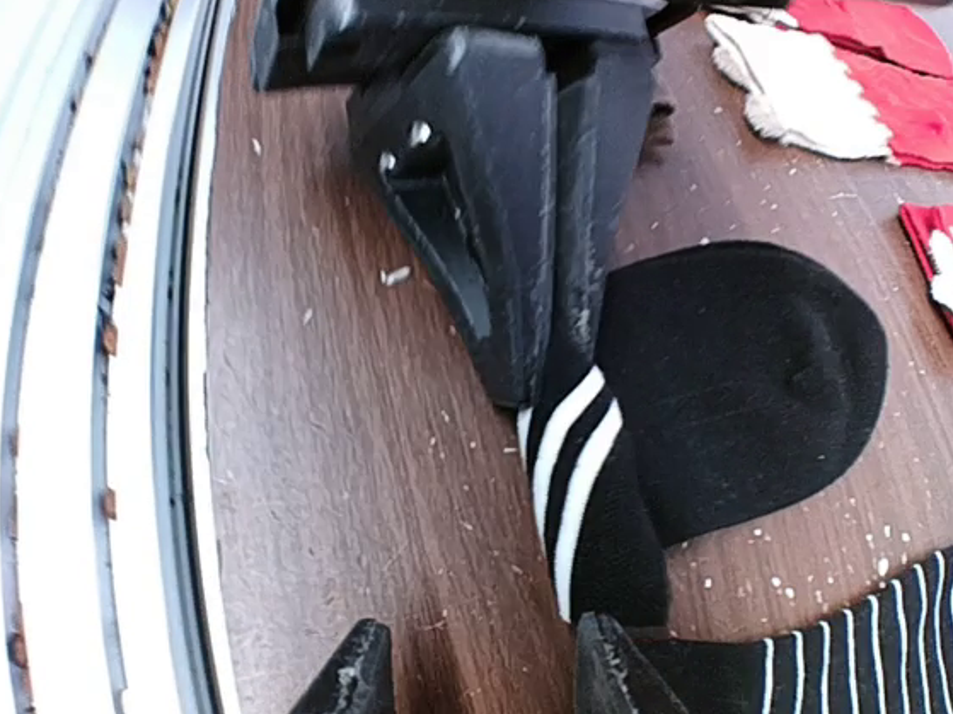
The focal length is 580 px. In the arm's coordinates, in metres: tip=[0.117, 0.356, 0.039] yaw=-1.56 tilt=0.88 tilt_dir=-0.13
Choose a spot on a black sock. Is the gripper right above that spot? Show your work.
Black sock: at (909, 667)
Spot straight below the gripper: (464, 636)
Gap right in the picture ~ 0.136 m
Gap up in the picture ~ -0.029 m
Picture right, in the arm's axes = (cos(yaw), sin(yaw)) = (cos(-1.56), sin(-1.56)) = (0.011, -1.000)
Picture up, in the arm's axes = (-sin(yaw), cos(yaw)) = (1.000, 0.011)
Move = gap right * picture right + gap up * picture up = 0.136 * (0.011, -1.000) + (-0.029) * (1.000, 0.011) = (-0.028, -0.136) m
New position = tip + move = (0.117, 0.356) + (-0.028, -0.136) = (0.089, 0.220) m
Distance to move = sqrt((-0.028)**2 + (-0.136)**2) = 0.139 m
Lined up (within 0.02 m)? 0.139 >= 0.02, so no
